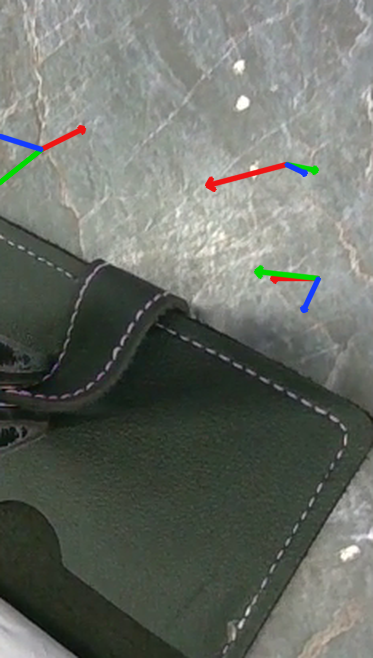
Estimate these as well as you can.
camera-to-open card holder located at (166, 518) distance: 13.9 centimeters.
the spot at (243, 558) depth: 13.3 centimeters.
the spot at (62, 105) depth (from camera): 15.6 centimeters.
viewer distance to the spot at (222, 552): 13.5 centimeters.
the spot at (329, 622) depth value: 12.9 centimeters.
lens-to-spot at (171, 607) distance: 13.7 centimeters.
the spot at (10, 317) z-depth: 15.5 centimeters.
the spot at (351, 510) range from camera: 13.0 centimeters.
